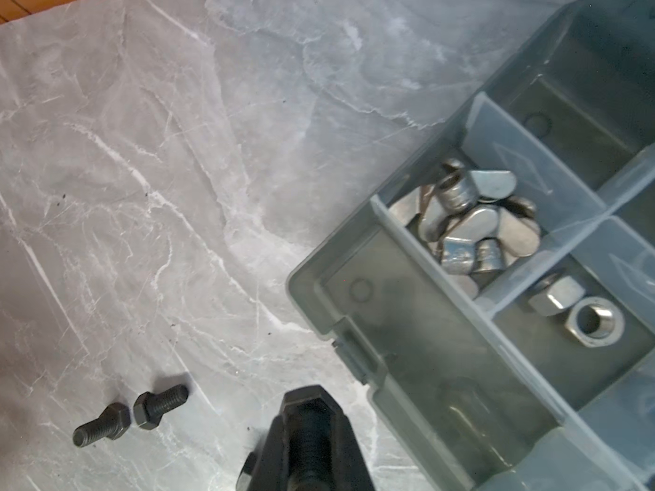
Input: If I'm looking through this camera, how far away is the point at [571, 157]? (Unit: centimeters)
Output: 19.3
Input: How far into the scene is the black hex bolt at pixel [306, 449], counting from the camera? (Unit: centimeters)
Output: 8.1
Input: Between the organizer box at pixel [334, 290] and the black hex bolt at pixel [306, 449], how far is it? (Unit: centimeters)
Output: 13.3
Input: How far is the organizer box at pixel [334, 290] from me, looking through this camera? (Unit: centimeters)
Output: 21.1
